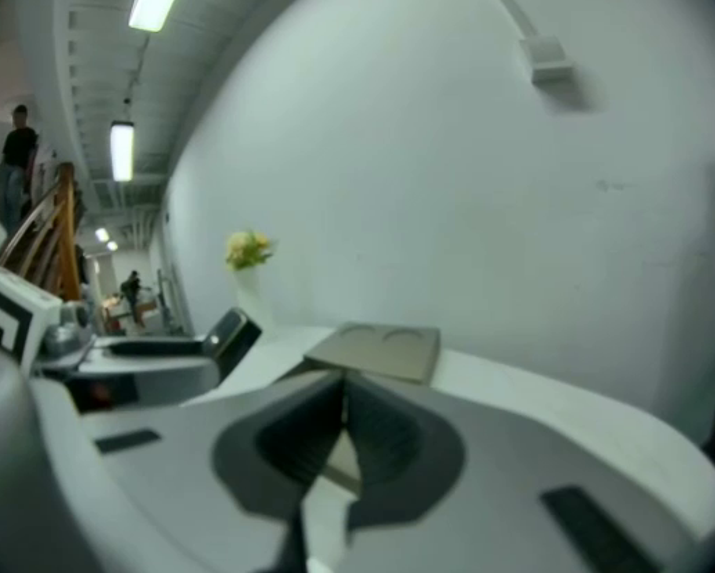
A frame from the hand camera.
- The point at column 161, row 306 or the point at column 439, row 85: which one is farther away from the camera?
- the point at column 161, row 306
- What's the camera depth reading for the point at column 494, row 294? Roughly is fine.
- 40 cm
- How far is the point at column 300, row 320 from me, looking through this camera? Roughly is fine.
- 78 cm
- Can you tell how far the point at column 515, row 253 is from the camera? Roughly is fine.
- 36 cm
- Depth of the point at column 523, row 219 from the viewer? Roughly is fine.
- 33 cm
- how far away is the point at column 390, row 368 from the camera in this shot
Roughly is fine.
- 34 cm
